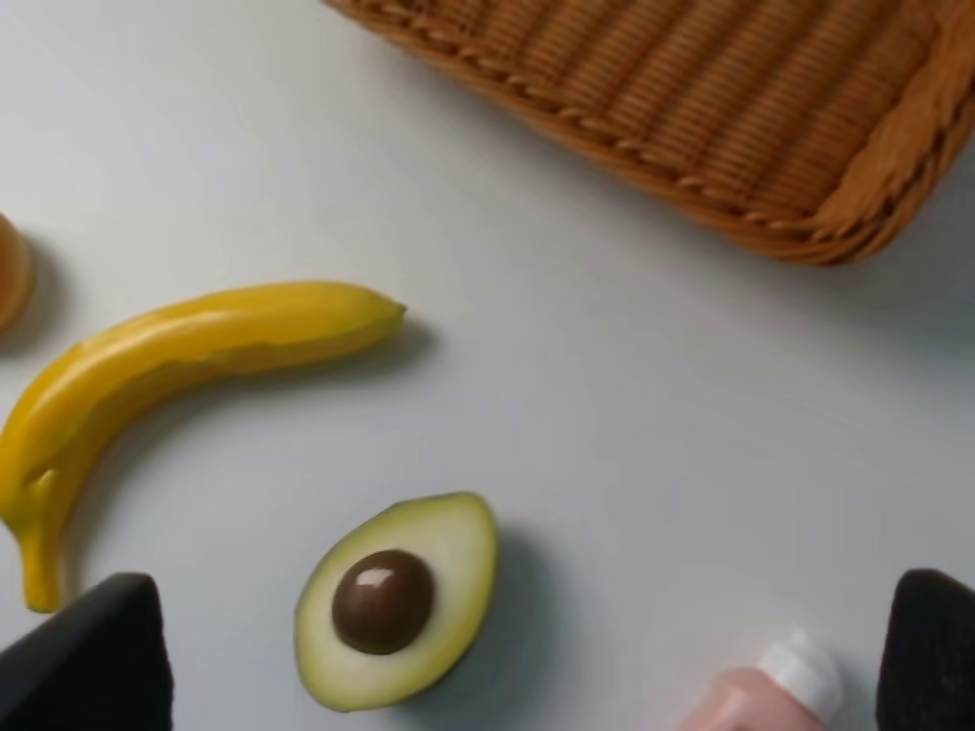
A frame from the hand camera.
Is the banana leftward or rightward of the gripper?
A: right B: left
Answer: B
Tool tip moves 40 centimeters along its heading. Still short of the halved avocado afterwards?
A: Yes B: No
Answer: B
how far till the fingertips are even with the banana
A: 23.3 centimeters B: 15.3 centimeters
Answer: A
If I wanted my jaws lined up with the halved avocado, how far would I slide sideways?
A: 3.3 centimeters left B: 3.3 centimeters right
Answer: A
